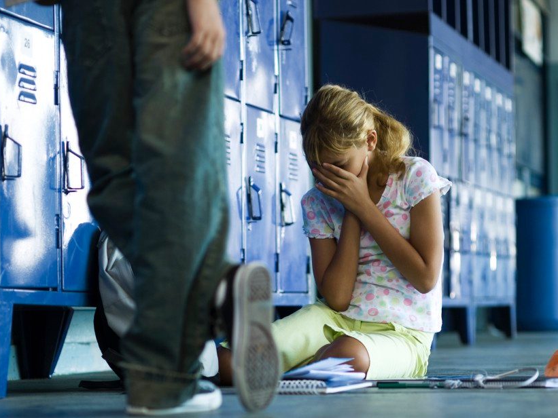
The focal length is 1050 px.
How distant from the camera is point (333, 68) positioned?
583 cm

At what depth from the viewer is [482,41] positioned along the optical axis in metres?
7.04

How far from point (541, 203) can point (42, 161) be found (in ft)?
21.1

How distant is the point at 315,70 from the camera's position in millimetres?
6032

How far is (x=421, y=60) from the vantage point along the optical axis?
573 centimetres

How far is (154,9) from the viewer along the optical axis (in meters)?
2.00

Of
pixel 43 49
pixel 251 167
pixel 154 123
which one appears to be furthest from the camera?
pixel 251 167

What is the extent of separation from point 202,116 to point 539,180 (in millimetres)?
9451

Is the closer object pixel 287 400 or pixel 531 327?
pixel 287 400

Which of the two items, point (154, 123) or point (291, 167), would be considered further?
point (291, 167)

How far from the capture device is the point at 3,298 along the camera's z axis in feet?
9.02

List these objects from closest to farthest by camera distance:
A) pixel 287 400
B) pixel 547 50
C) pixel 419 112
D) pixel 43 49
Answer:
pixel 287 400 < pixel 43 49 < pixel 419 112 < pixel 547 50

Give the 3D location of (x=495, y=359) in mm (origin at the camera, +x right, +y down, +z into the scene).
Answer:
(943, 657, 4566)

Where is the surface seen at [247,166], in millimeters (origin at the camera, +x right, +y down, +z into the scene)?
(-122, -163, 4028)

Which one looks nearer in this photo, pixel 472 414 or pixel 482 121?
pixel 472 414

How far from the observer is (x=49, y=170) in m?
3.02

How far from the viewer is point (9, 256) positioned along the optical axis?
281 cm

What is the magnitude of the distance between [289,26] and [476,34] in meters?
2.87

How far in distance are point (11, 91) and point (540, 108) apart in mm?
8697

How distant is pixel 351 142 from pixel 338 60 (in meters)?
3.04

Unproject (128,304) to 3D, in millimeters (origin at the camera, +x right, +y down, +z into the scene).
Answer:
(-428, 272, 3009)

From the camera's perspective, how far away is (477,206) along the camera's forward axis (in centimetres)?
674

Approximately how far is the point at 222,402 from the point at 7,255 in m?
0.81
